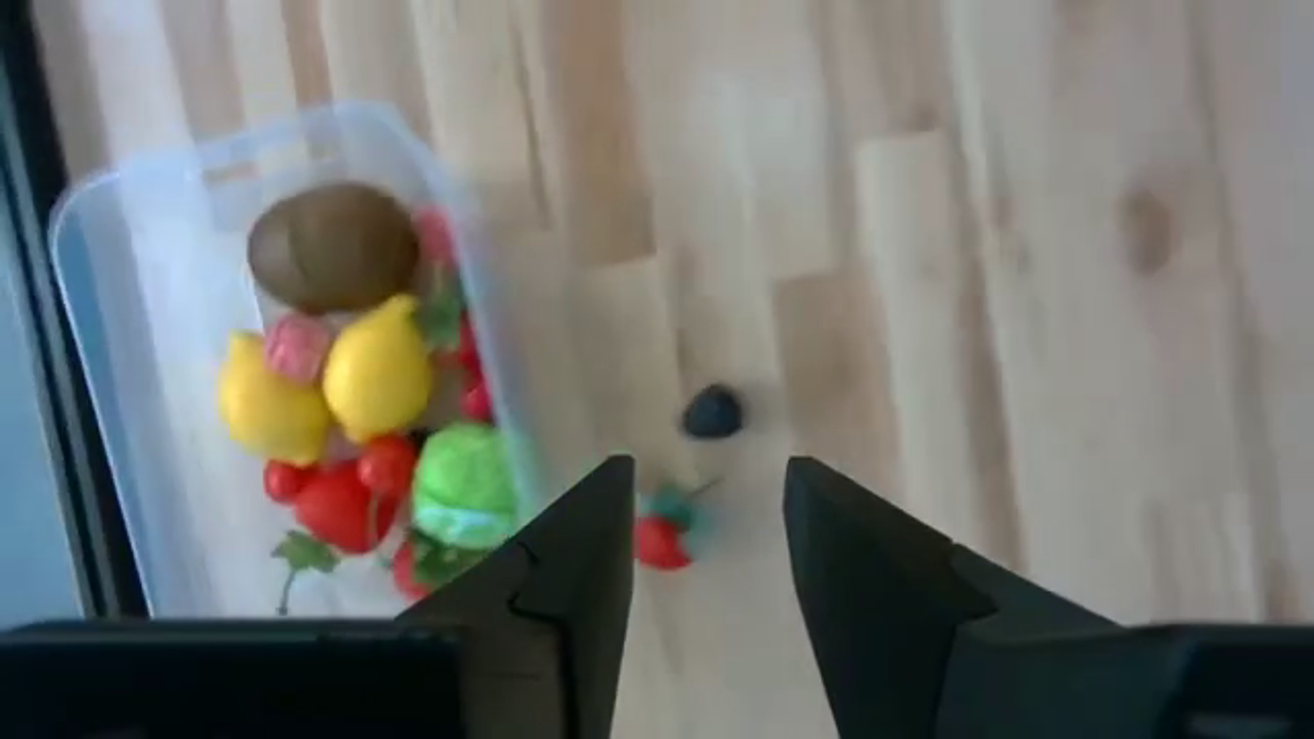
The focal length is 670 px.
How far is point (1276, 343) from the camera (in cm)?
26.0
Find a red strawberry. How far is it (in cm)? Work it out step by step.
Position in the image: (660, 551)
Edge pixels: (663, 518), (663, 569)
Span in pixels = 569 - 518 = 51 px
True span ≈ 2.1 cm
Depth = focal length × true span / span in pixels = 670 × 2.1 / 51 = 27.6 cm
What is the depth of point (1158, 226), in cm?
26.2
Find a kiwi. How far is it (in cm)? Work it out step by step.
Position in the image: (335, 239)
Edge pixels: (248, 258), (418, 238)
Span in pixels = √((418 - 248)² + (258 - 238)²) = 171 px
True span ≈ 6.3 cm
Depth = focal length × true span / span in pixels = 670 × 6.3 / 171 = 24.7 cm
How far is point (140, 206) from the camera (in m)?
0.307
